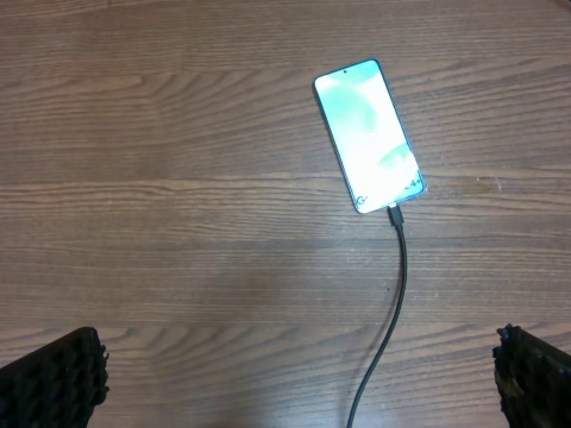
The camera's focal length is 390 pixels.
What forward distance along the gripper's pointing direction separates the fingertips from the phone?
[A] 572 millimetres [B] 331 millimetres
[B]
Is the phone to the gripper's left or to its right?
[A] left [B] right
[B]
